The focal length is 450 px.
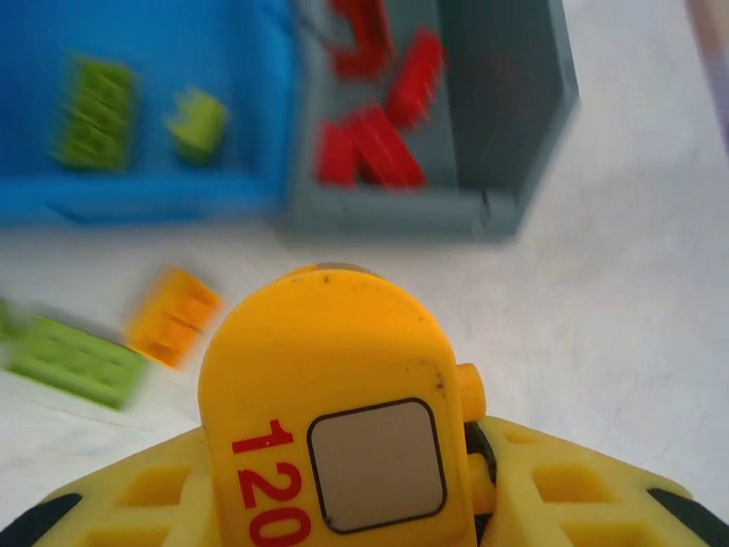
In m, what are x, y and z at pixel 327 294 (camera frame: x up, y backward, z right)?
(-0.003, -0.065, -0.004)

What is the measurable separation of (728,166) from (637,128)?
0.397 ft

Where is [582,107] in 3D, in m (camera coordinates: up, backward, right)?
(0.154, -0.408, 0.207)

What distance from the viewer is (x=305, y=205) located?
0.237 metres

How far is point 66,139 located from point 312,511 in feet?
0.852

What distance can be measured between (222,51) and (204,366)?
30.1 cm

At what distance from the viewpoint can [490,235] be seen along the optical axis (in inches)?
11.50

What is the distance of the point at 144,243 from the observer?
269 millimetres

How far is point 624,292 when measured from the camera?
37.9cm

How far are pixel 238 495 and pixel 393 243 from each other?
26.5cm

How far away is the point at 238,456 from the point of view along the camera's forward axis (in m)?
0.064

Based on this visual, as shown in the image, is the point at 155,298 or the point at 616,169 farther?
the point at 616,169

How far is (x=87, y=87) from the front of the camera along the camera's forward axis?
252mm

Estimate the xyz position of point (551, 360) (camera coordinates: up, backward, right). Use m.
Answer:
(-0.066, -0.342, 0.149)

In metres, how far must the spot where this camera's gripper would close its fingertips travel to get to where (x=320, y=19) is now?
0.187

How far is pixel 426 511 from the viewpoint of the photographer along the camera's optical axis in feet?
0.218

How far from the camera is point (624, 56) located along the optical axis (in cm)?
44.1

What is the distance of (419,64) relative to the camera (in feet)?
1.042

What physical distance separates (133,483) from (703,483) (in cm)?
45.5

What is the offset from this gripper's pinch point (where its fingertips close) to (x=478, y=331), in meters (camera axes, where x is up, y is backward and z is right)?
(-0.006, -0.235, 0.088)

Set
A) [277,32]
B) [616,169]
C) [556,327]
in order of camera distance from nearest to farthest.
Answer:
1. [277,32]
2. [556,327]
3. [616,169]

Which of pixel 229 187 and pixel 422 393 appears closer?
pixel 422 393

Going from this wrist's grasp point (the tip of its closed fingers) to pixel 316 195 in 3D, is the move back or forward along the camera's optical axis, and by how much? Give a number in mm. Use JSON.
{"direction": "forward", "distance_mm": 143}

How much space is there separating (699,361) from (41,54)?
550 mm

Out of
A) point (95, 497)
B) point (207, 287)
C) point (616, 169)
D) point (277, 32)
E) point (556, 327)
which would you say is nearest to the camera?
point (95, 497)

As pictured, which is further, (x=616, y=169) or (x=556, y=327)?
(x=616, y=169)

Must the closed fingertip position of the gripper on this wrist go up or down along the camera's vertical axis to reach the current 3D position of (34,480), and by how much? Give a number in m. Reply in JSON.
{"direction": "down", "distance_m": 0.071}
